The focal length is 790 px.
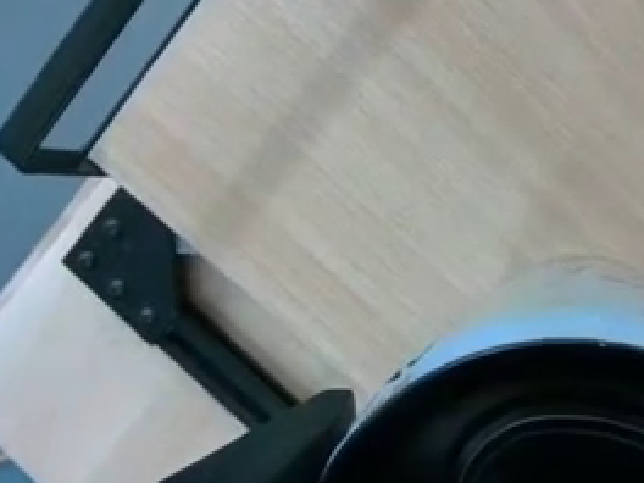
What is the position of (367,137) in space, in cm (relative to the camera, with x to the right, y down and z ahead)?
(1.4, -3.0, 23.5)

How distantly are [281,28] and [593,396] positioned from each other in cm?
18.8

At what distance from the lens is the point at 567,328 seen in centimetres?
7.7

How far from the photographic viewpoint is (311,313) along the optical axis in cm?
24.2

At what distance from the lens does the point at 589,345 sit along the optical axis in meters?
0.073

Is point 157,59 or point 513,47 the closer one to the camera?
point 513,47

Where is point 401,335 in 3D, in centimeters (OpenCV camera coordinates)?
(2.4, 2.8, 23.3)

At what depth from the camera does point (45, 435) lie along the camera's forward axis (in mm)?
450

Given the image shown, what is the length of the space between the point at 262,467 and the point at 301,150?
0.548 feet

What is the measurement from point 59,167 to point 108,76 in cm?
3.5

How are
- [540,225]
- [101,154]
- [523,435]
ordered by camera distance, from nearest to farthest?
1. [523,435]
2. [540,225]
3. [101,154]

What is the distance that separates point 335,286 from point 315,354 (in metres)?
0.022

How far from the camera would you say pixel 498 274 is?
0.223m

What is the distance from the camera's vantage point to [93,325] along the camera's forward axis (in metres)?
0.434

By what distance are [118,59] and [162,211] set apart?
0.150 ft

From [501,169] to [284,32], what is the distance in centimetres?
7.5

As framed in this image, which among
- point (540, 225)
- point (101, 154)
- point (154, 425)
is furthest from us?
point (154, 425)

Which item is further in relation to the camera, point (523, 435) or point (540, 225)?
point (540, 225)

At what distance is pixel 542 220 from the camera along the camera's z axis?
218 mm

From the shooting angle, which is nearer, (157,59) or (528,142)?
(528,142)

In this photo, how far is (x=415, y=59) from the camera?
0.229 metres

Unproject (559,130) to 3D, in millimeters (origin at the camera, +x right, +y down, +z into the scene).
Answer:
(66, -31, 216)

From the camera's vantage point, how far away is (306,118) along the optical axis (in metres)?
0.241
